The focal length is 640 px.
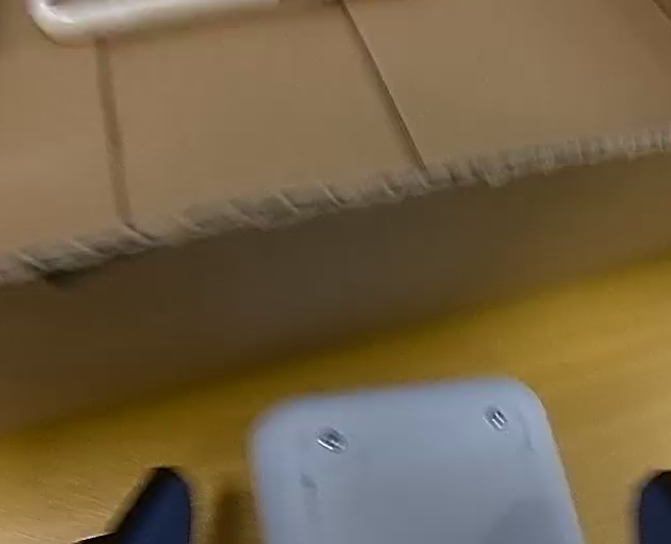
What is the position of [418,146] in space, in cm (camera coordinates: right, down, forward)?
(2.5, -3.8, 19.1)

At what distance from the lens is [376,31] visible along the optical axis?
218 mm

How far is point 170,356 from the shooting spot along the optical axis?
0.122 metres

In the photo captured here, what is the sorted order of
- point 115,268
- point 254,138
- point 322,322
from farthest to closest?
point 254,138, point 322,322, point 115,268

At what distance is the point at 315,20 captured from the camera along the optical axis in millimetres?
216

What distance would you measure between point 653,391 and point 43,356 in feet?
0.513

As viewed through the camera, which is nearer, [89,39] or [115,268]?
[115,268]

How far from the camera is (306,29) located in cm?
21.3

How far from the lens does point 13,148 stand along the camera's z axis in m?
0.170

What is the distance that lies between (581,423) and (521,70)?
0.429 feet

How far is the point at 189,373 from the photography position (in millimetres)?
139

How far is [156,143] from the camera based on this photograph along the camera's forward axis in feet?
0.582

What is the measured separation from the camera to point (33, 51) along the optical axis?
192 millimetres

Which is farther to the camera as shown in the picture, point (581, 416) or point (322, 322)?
point (581, 416)

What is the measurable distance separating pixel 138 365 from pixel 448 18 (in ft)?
0.585

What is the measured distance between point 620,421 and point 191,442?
0.112 m

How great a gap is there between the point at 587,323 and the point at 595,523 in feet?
0.193

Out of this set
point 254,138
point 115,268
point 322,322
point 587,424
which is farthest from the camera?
point 254,138

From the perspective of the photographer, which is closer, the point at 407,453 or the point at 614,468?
the point at 407,453

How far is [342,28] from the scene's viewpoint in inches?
8.51

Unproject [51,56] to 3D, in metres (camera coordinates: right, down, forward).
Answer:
(-0.096, -0.072, 0.191)

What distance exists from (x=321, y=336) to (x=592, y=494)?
8.0 cm

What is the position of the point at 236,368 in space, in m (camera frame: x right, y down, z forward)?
(-0.023, 0.022, 0.146)
